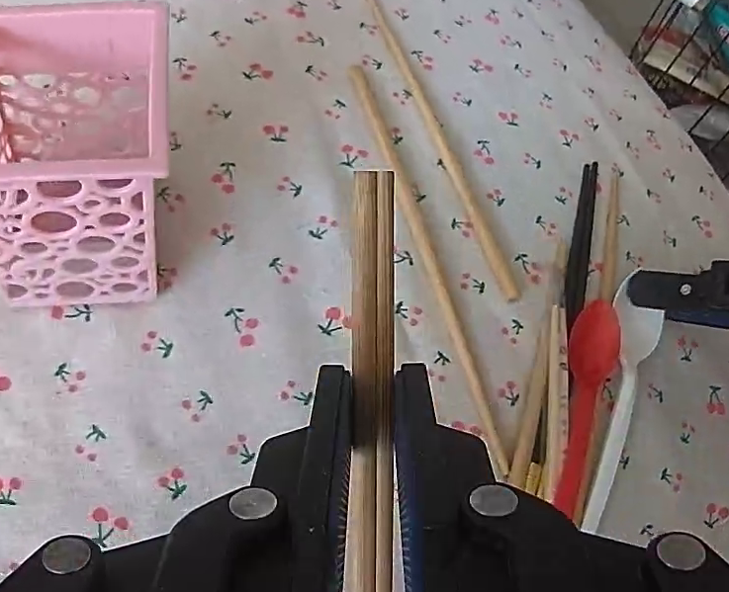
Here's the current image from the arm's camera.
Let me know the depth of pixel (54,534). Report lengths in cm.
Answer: around 19.4 cm
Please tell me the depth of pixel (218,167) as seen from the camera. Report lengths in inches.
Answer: around 11.4 in
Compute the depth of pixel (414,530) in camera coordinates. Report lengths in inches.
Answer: around 3.2 in
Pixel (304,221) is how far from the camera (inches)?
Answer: around 11.3 in
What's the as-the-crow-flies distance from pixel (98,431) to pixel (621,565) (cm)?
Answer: around 20.2 cm
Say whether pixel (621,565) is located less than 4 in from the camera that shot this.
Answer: yes
